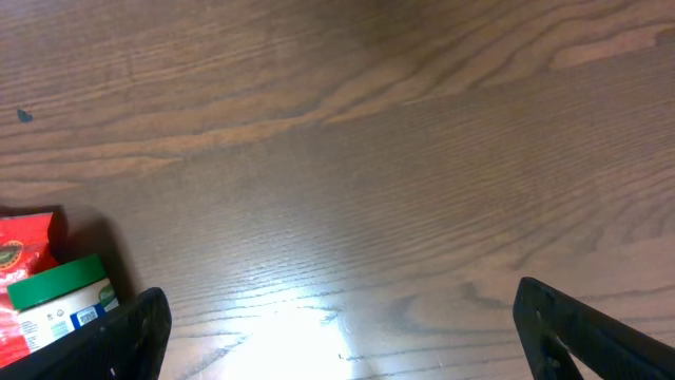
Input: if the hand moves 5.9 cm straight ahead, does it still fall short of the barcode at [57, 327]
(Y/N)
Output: Y
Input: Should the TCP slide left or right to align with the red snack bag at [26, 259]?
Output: left
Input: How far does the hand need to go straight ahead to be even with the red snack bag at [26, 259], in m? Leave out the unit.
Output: 0.176
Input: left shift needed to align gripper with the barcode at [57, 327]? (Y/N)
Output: Y
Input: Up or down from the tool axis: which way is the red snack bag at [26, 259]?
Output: down
